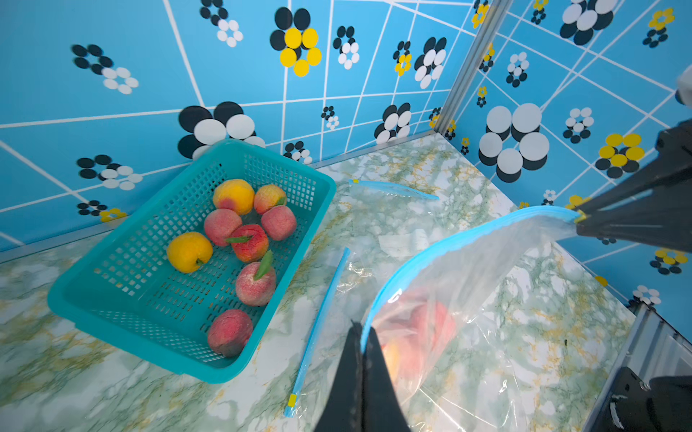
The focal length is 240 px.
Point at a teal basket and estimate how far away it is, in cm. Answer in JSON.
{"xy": [147, 308], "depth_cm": 39.4}
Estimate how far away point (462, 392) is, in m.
0.417
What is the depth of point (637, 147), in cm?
53.8
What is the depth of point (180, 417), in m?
0.330
